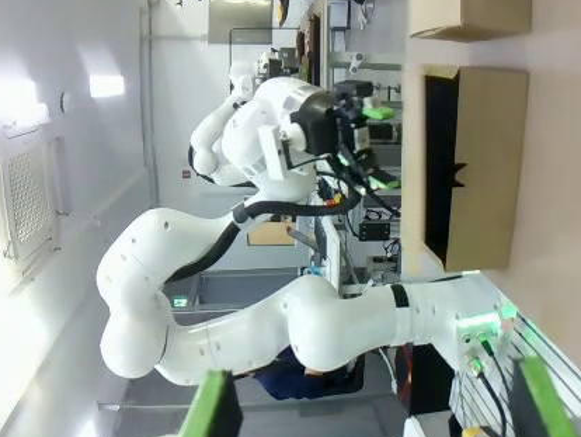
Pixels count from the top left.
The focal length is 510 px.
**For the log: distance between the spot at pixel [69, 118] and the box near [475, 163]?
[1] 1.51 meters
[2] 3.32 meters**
2

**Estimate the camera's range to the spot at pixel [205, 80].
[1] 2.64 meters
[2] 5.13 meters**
2

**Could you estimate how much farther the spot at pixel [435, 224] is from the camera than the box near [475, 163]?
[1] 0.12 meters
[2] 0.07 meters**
1

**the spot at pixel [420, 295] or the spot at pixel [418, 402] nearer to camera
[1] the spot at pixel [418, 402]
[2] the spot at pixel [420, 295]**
2

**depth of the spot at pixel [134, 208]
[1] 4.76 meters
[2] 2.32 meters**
1

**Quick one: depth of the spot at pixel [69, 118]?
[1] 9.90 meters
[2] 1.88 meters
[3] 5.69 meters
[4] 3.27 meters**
4

